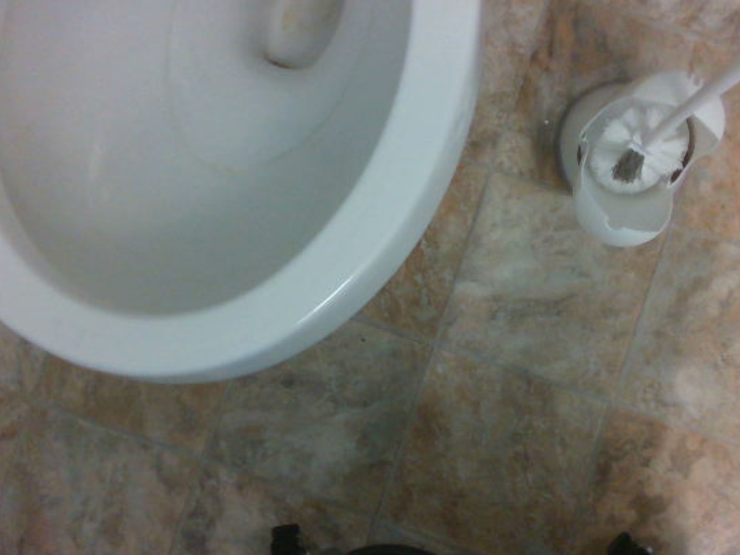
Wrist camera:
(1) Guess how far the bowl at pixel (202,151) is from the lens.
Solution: Somewhere near 0.693m.
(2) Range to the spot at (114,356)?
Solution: 0.536m.
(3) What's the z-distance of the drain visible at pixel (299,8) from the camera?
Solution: The depth is 0.786m.
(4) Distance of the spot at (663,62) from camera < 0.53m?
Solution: no
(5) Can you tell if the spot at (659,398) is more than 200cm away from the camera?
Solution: no
